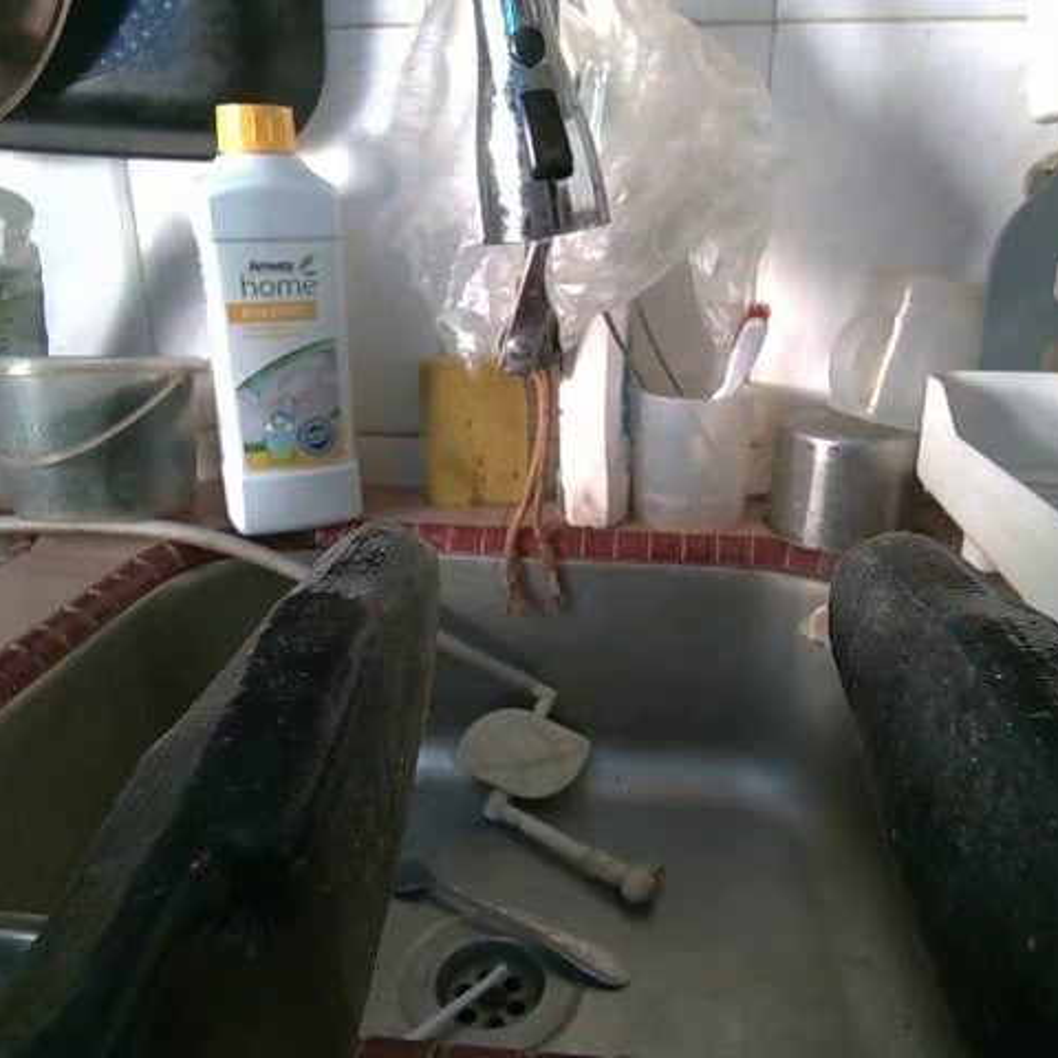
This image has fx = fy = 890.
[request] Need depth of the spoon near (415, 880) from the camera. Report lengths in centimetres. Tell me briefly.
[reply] Along the camera's viewing axis, the spoon near (415, 880) is 47.2 centimetres out.
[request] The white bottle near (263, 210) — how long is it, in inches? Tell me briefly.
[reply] The longest measurement of the white bottle near (263, 210) is around 9.0 inches.
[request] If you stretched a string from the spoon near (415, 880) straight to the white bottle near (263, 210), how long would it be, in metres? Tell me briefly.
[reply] The straight-line distance between the spoon near (415, 880) and the white bottle near (263, 210) is 0.363 metres.
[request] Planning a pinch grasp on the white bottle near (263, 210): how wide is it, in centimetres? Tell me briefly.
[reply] The real-world width of the white bottle near (263, 210) is close to 7.1 centimetres.
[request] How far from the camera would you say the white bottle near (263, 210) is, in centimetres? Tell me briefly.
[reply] Relative to the camera, the white bottle near (263, 210) sits at a depth of 46.1 centimetres.
